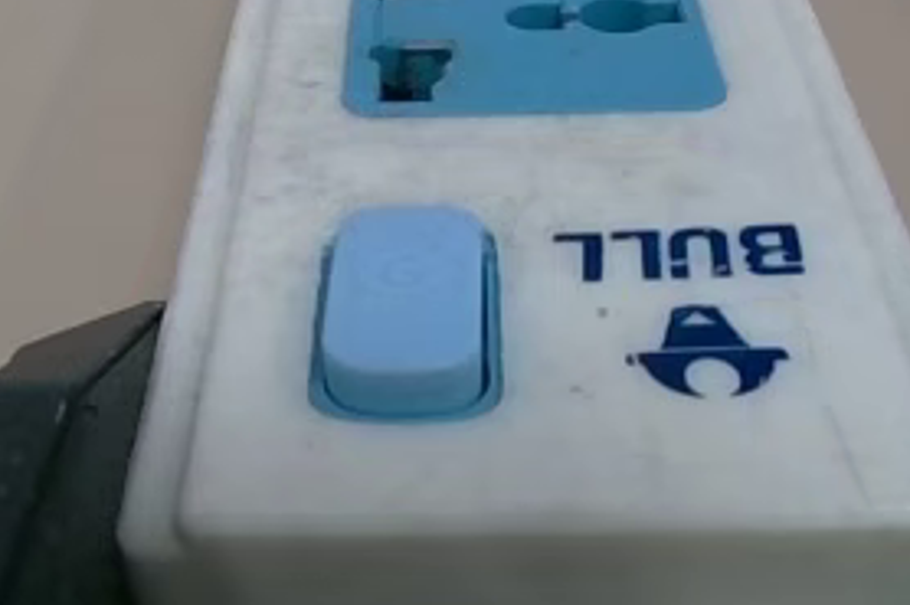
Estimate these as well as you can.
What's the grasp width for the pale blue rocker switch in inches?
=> Around 0.4 inches.
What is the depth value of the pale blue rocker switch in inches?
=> Around 3.3 inches.
